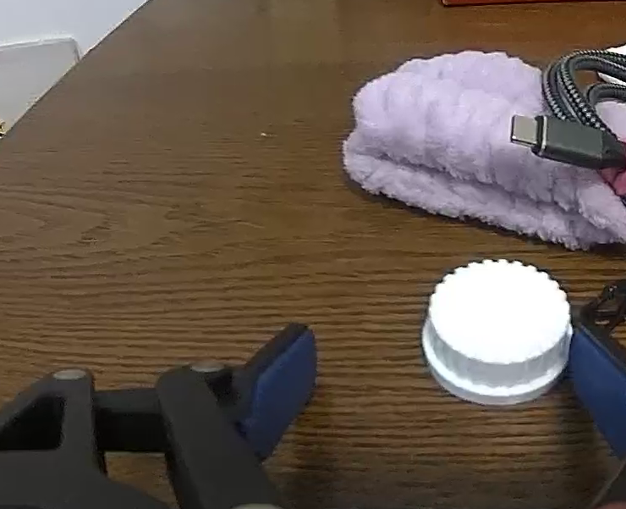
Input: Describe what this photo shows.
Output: A robot gripper with dark fingers and blue pads reaches over a brown wood-grain surface, with a round white ridged cap between its fingers. Behind it lies a fluffy light purple cloth item. A grey braided cable with a USB-C style plug rests on top of the cloth.
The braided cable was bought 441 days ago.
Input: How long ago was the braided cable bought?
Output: 441 days ago
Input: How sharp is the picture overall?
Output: Slightly soft and grainy
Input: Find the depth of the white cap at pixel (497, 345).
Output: roughly 15.0 cm
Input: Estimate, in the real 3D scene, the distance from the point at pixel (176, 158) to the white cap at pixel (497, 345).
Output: roughly 17.3 cm
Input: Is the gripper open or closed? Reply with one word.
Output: Open
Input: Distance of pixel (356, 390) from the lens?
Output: roughly 16.8 cm
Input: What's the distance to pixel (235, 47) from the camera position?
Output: roughly 35.9 cm
